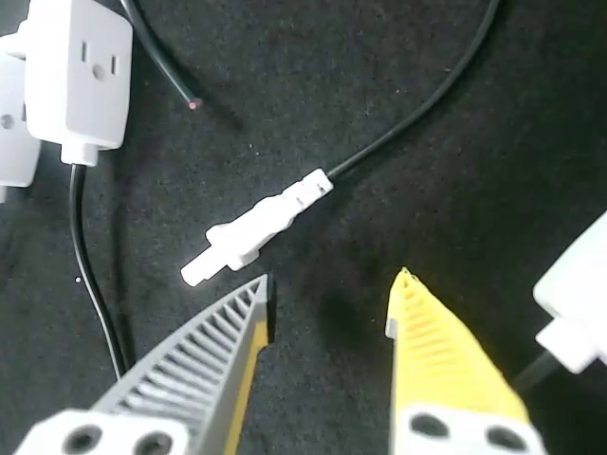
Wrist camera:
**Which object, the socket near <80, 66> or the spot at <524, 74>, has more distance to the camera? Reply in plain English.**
The socket near <80, 66> is the farther one.

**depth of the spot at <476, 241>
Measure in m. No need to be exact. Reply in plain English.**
The depth is 0.13m.

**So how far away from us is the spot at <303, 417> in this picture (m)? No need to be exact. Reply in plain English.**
Roughly 0.14m from the viewpoint.

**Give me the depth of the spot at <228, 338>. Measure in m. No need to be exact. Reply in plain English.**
Its depth is about 0.10m.

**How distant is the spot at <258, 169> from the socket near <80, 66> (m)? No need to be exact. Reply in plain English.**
About 0.07m apart.

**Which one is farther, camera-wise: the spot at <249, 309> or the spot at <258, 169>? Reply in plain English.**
Looks like the spot at <258, 169>.

